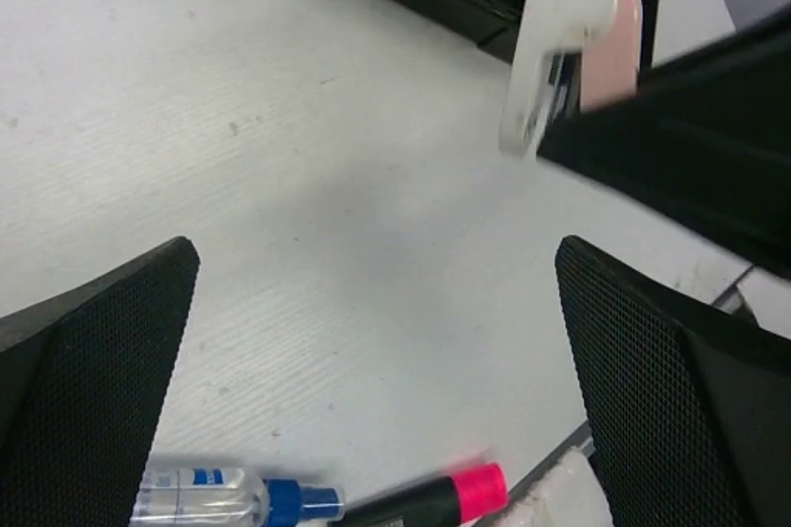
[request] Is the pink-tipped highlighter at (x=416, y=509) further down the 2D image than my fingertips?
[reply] Yes.
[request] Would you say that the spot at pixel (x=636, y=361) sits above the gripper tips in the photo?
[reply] No.
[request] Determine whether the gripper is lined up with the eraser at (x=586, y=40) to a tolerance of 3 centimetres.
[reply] No.
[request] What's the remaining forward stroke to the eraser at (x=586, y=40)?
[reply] Approx. 6.4 centimetres.
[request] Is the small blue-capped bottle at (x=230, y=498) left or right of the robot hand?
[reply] Left.
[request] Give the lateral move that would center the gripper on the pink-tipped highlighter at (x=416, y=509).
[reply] 1.6 centimetres right.
